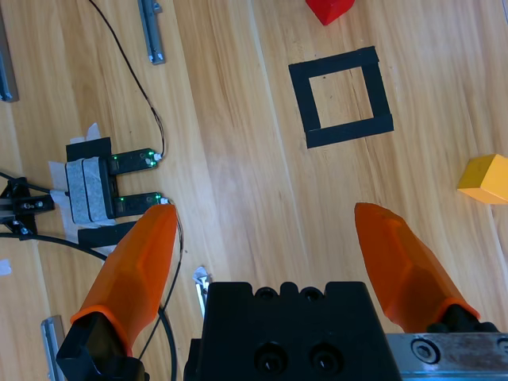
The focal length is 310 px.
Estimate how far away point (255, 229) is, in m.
0.364
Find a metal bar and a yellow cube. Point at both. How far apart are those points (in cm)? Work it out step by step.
Metal bar: pixel (155, 55), depth ~ 36.1 cm
Yellow cube: pixel (484, 182), depth ~ 31.4 cm
Gap in the image plane ~ 38.1 cm
Depth gap = 36.1 - 31.4 = 4.7 cm
Distance = sqrt(gap in the image plane**2 + depth gap**2) = sqrt(38.1**2 + 4.7**2) = 38.4 cm
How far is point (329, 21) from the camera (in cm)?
35.7
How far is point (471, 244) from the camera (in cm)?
35.2
